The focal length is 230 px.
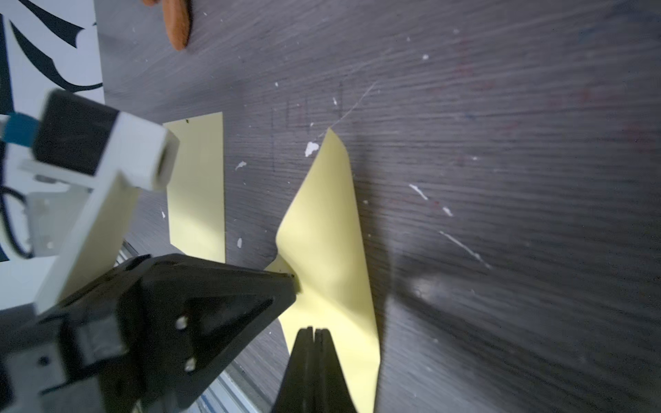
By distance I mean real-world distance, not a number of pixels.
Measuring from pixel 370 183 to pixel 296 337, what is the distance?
7.2 cm

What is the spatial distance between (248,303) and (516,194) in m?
0.13

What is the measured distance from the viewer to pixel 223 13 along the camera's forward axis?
182 mm

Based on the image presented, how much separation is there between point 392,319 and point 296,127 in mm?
114

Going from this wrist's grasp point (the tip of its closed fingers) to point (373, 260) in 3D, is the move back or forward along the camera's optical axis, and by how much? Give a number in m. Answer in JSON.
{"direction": "forward", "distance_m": 0.024}

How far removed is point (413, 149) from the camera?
100mm

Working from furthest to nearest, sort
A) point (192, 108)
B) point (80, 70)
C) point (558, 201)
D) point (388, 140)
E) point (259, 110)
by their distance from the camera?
1. point (80, 70)
2. point (192, 108)
3. point (259, 110)
4. point (388, 140)
5. point (558, 201)

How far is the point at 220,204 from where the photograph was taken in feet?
0.71

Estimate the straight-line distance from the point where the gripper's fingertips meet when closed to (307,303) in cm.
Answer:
5.4

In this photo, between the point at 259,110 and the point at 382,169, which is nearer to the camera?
the point at 382,169

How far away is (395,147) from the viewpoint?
0.345 ft

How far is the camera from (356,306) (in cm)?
11.7

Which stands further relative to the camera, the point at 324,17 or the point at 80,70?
the point at 80,70

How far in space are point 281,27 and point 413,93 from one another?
0.10 meters

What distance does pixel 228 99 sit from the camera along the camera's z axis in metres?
0.19

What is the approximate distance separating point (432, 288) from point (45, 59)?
31.20 inches

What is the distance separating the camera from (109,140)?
9.9 cm

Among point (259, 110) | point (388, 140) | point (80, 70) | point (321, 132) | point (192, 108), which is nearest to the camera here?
point (388, 140)

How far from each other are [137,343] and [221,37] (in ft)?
0.67

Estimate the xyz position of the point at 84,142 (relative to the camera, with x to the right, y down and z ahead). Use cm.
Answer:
(-9.8, -2.5, 9.6)

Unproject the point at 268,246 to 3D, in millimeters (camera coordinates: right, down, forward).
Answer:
(-39, 27, 175)

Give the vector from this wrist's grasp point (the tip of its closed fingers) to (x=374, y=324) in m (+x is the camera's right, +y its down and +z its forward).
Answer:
(0.027, 0.005, 0.023)

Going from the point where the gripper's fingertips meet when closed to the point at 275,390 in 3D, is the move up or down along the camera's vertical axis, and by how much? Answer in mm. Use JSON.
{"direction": "down", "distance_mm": 87}

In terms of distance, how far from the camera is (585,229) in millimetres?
70

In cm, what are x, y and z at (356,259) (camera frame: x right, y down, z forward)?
(1.8, 2.4, 11.4)

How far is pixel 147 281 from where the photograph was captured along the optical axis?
0.326 ft

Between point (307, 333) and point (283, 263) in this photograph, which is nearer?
point (307, 333)
